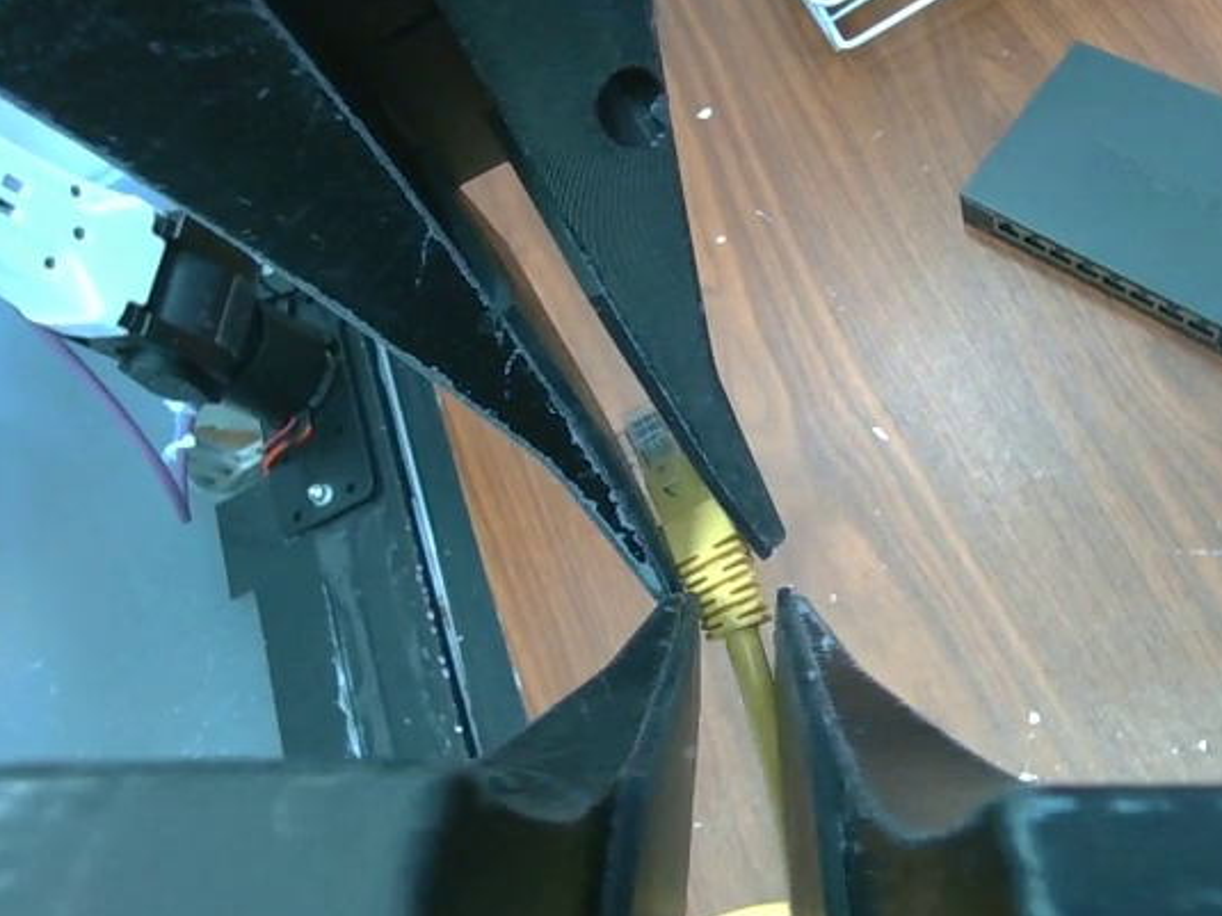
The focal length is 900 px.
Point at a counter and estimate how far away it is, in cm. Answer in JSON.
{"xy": [1024, 510], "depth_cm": 41.9}
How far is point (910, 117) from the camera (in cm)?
49.2
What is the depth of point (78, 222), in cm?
39.4
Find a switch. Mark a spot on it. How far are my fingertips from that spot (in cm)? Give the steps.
Where the fingertips would meet: pixel (735, 606), depth ≈ 14.9 cm
Switch: pixel (1172, 190), depth ≈ 41.2 cm
Forward = object depth - fingertip depth = 41.2 - 14.9 = 26.3 cm
Right of the fingertips ≈ 20.0 cm
Down from the fingertips ≈ -16.0 cm
Distance = √(forward² + right² + down²) = √(26.3² + 20.0² + (-16.0)²) = 36.7 cm
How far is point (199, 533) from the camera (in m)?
0.562
